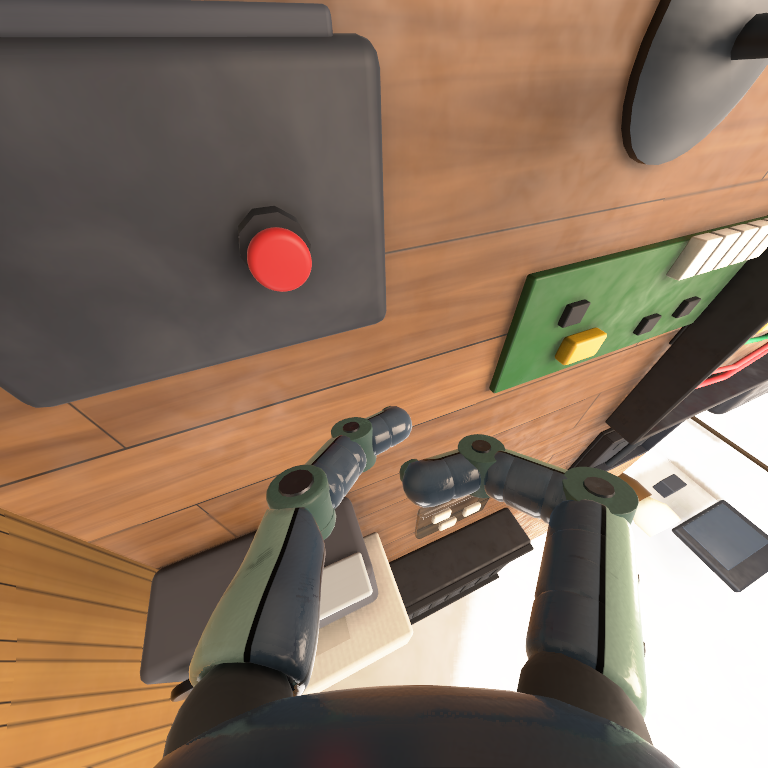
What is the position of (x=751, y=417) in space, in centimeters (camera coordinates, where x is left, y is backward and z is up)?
(-331.1, -261.4, -30.2)

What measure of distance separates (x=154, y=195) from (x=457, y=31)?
7.37 inches

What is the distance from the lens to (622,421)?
72.5 cm

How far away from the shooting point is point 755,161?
1.077 feet

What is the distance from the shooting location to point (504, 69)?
183 millimetres

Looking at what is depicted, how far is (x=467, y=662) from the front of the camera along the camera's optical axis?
2250mm

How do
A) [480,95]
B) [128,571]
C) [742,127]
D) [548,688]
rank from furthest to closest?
[128,571]
[742,127]
[480,95]
[548,688]

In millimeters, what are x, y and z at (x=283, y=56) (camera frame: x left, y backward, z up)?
(38, -110, 124)

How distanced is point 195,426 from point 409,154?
0.290m

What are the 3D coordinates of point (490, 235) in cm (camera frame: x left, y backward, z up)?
(-9.6, -26.1, 13.4)

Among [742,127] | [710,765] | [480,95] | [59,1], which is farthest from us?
[710,765]

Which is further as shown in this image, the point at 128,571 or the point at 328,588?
the point at 128,571

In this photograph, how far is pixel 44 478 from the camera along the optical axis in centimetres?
25.4

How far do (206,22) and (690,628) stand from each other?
399.4 centimetres

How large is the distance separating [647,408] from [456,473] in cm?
83.7

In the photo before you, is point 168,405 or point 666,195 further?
point 666,195

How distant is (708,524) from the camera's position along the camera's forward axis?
2.432 meters

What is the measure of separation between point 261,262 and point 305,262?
0.062 feet

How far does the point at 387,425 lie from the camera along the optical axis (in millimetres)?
82

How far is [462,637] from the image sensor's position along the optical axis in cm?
235.1

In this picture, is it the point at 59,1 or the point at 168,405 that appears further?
the point at 168,405

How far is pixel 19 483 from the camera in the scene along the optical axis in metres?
0.248

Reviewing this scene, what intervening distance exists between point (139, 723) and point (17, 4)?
180.1cm
